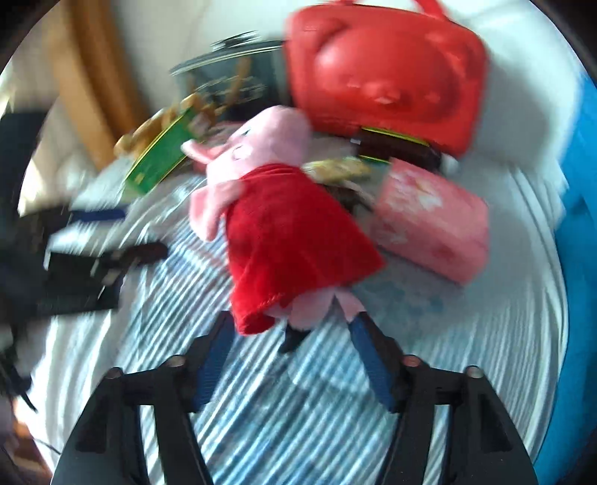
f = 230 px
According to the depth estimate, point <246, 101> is 36 centimeters from the camera.
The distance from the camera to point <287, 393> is 17 centimeters.
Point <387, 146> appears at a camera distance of 27 centimeters.
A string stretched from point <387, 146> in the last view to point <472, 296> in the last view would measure 22 centimeters.
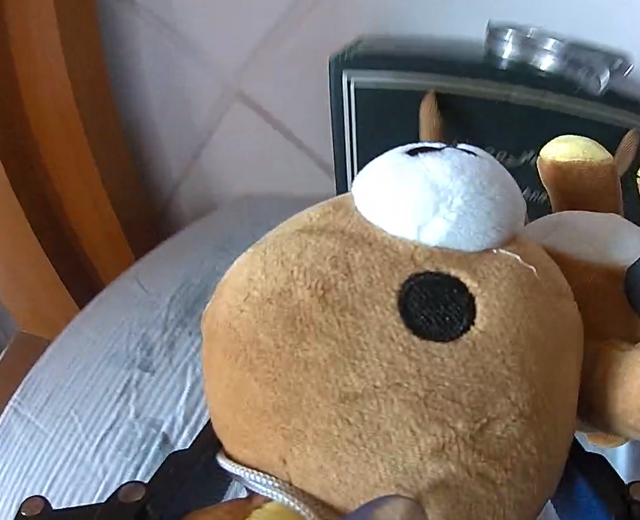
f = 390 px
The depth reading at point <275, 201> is 44 centimeters.
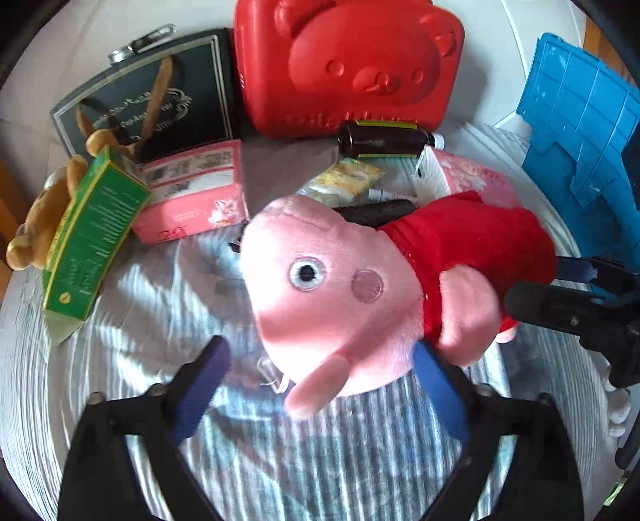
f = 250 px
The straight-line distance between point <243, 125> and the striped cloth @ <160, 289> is 25 centimeters.
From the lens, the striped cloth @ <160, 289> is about 18 centimeters away.
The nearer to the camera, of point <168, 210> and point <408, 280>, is point <408, 280>.
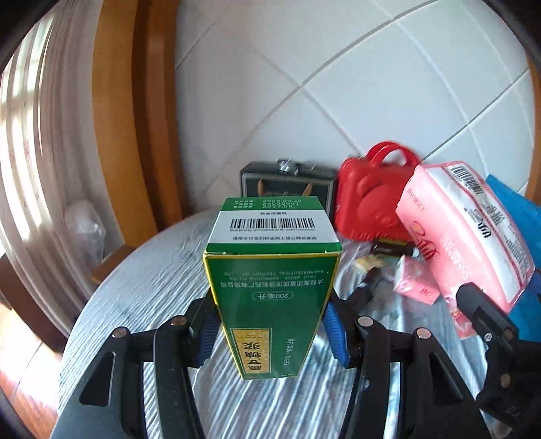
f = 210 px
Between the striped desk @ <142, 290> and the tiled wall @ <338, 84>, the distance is 77 centimeters.
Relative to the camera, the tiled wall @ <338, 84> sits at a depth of 48 centimeters.
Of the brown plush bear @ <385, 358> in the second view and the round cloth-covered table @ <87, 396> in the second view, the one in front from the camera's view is the brown plush bear.
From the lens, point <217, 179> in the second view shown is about 46 centimeters away.
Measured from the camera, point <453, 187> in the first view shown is 20 centimeters away.
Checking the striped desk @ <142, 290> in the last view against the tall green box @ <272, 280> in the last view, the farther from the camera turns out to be the striped desk.
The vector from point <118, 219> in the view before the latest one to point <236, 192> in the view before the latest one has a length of 11 centimeters.
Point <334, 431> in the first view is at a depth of 14 centimeters.
